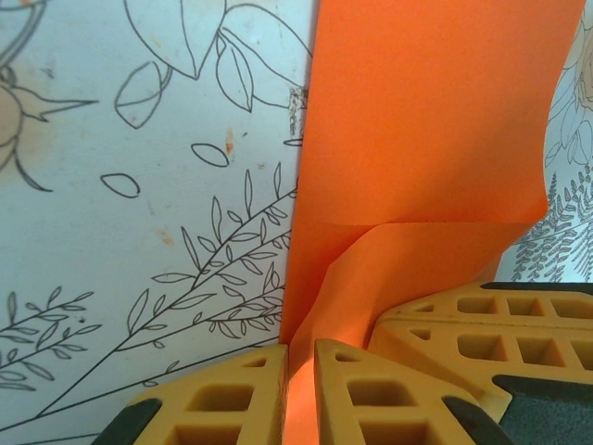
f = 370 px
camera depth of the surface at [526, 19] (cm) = 9.7
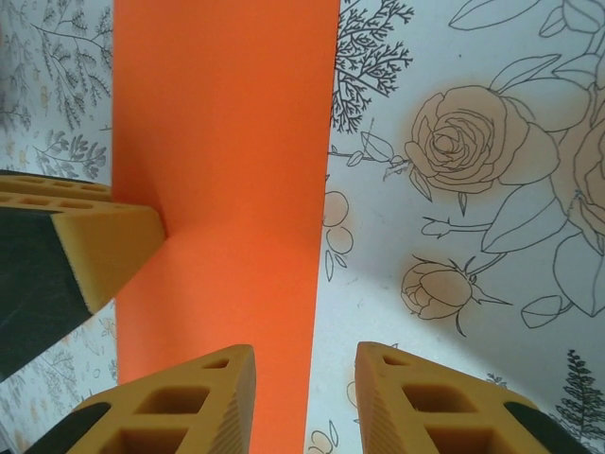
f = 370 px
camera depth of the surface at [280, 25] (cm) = 11.9
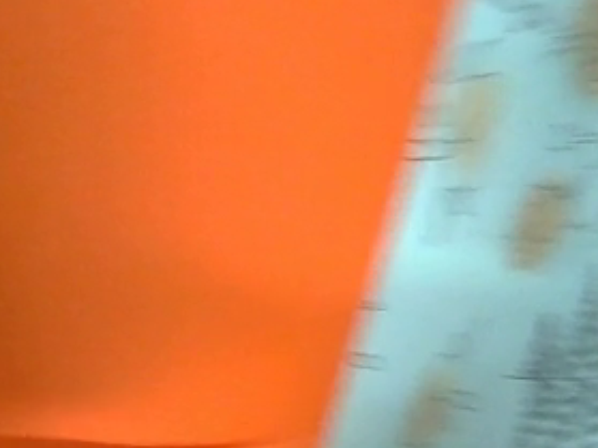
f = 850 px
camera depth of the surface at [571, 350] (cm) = 20.7
